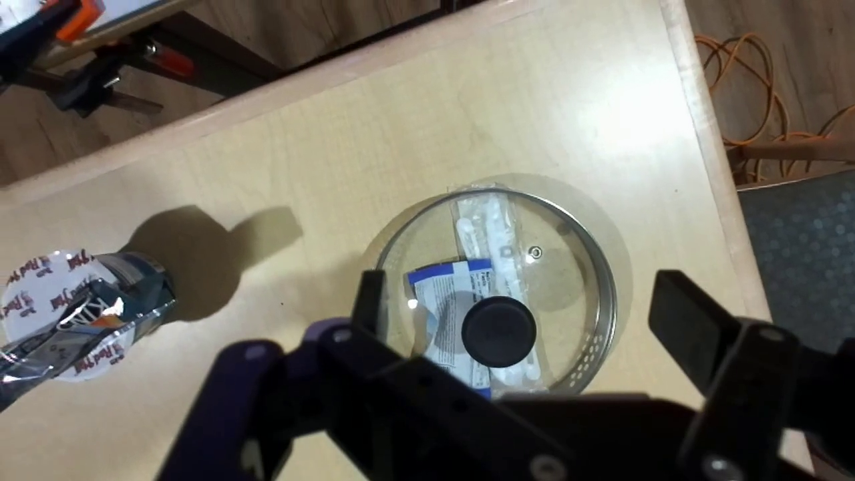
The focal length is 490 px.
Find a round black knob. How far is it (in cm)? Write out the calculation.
Pixel: (499, 328)
Edges: (461, 331), (536, 331)
Apparent span = 536 - 461 = 75 px
True span ~ 5.4 cm
Distance = focal length * true span / apparent span = 490 * 5.4 / 75 = 35.3 cm
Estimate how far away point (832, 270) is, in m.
0.738
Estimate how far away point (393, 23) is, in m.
1.168
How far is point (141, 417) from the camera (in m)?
0.454
